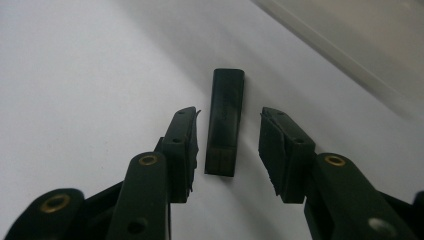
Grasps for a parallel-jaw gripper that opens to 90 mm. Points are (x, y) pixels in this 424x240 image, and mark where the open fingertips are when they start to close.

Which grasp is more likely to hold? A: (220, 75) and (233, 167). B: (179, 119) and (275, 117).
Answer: B

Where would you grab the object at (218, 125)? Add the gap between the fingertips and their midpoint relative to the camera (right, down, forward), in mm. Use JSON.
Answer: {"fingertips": [[191, 120], [261, 124]], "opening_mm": 40, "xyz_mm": [8, 1, 126]}

